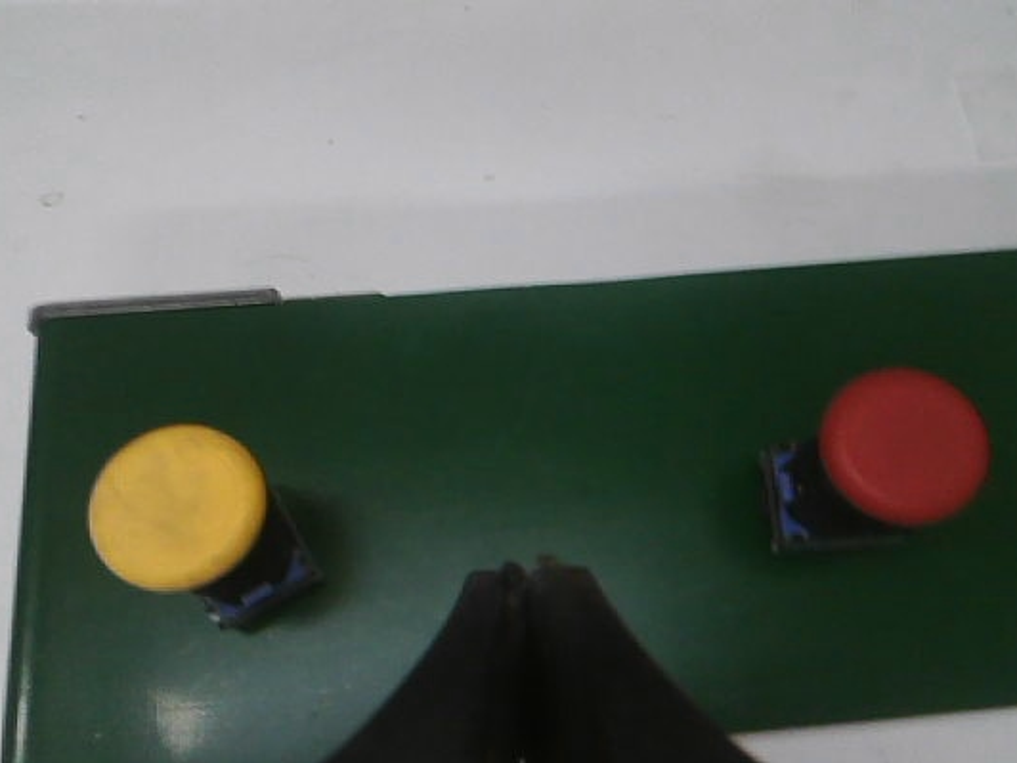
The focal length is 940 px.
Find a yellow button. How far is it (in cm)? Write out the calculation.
Pixel: (178, 496)
Edge pixels: (88, 508), (266, 508)
Size in the image = 266 - 88 = 178 px
Physical size: about 4.0 cm
Depth = focal length * physical size / size in the image = 940 * 4.0 / 178 = 21.1 cm
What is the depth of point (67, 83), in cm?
41.2
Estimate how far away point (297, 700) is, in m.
0.266
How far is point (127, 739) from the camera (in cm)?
26.1
